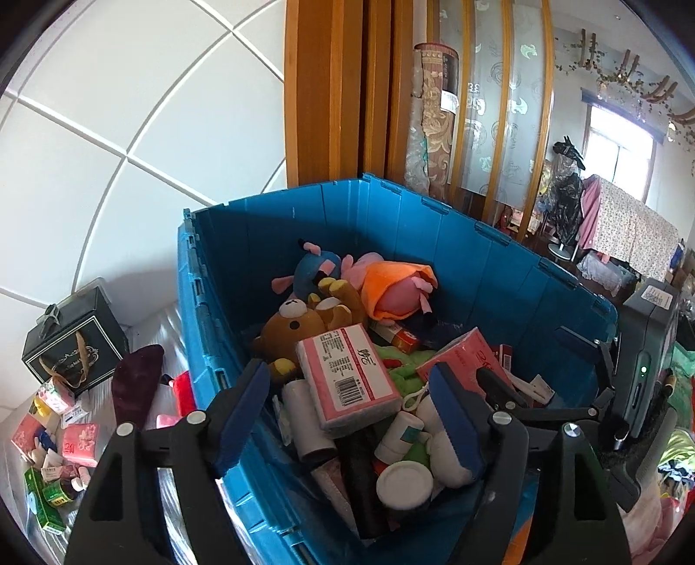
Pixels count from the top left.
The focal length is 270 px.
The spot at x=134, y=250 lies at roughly 20.3 inches from the camera.
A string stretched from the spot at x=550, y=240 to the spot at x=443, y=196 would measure 112.6 inches.
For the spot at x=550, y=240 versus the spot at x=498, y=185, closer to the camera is the spot at x=498, y=185.
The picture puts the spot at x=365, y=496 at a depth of 8.3 inches.
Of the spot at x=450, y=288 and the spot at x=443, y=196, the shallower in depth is the spot at x=450, y=288.
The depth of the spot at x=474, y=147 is 44.4 inches.
